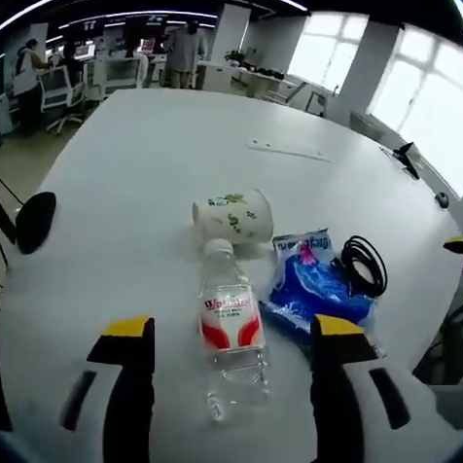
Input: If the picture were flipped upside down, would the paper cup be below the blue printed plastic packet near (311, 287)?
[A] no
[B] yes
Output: B
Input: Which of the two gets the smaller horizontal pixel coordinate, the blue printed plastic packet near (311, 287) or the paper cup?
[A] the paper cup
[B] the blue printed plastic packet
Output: A
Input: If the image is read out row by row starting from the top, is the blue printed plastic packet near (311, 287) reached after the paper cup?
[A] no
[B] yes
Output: B
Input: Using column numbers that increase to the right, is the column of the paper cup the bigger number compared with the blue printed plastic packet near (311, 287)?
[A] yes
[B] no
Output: B
